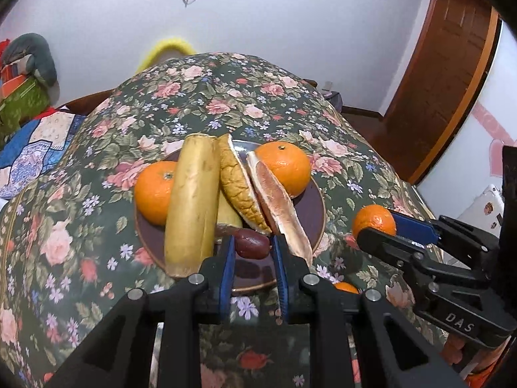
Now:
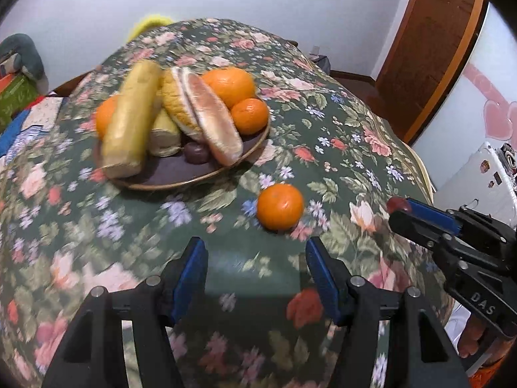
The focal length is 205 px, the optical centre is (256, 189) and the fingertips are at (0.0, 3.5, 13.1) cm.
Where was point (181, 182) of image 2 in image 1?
[251, 287]
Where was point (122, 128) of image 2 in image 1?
[190, 237]
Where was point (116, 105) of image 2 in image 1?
[172, 194]
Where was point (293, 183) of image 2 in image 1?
[345, 274]
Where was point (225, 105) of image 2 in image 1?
[289, 195]
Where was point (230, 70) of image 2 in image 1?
[290, 151]
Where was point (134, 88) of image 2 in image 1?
[197, 178]
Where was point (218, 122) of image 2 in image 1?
[294, 228]
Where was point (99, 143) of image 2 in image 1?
[138, 214]
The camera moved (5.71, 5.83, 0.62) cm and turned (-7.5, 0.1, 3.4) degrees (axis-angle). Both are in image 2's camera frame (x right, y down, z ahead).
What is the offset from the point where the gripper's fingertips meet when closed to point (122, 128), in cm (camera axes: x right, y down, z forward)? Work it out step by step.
Same point in image 1: (190, 237)
Lens distortion: too large to triangulate
Depth ≈ 12.1 cm
Right of the camera ≈ -9.7 cm
Down from the camera ≈ -4.4 cm
Offset = (right, down, depth) - fingertips = (-9.7, -4.4, 12.1) - (0.0, 3.5, 13.1) = (-9.7, -7.9, -1.0) cm
Is that point where the fingertips would close? no
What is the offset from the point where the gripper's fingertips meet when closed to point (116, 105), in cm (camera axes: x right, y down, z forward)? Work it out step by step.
Same point in image 1: (172, 194)
Lens distortion: too large to triangulate
Depth ≈ 12.6 cm
Right of the camera ≈ -11.3 cm
Down from the camera ≈ -6.7 cm
Offset = (right, down, depth) - fingertips = (-11.3, -6.7, 12.6) - (0.0, 3.5, 13.1) = (-11.3, -10.2, -0.5) cm
Is that point where the fingertips would close? no
